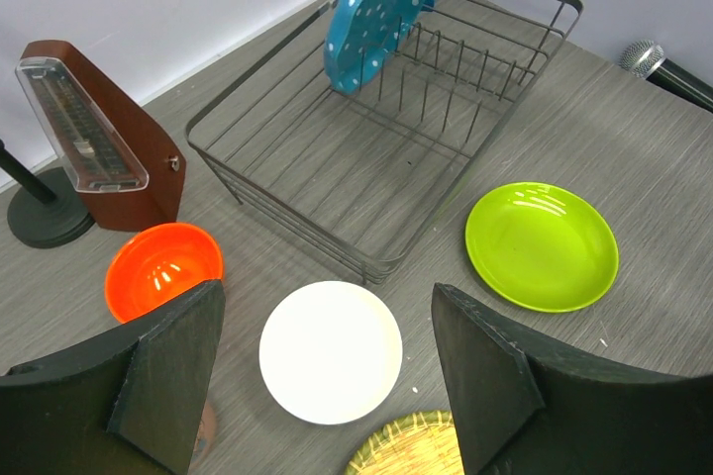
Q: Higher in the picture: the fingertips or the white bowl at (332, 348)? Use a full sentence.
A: In the picture, the fingertips appear higher than the white bowl at (332, 348).
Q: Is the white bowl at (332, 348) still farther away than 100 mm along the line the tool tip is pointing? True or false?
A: False.
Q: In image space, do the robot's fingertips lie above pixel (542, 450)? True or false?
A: True.
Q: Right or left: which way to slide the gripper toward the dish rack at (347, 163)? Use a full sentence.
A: The dish rack at (347, 163) is positioned to the gripper's right.
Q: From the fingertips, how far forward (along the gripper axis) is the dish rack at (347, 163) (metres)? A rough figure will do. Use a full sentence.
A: Looking down the gripper's axis, the fingertips are behind the dish rack at (347, 163) by 0.32 m.
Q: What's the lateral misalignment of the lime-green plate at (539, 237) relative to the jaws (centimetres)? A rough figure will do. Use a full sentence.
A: The left-right offset of the lime-green plate at (539, 237) with respect to the end effector is 22 cm right.
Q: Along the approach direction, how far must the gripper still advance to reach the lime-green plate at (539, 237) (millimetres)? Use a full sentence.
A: Ignoring sideways offset, the lime-green plate at (539, 237) is ahead of the fingertips along the tool axis by 213 mm.
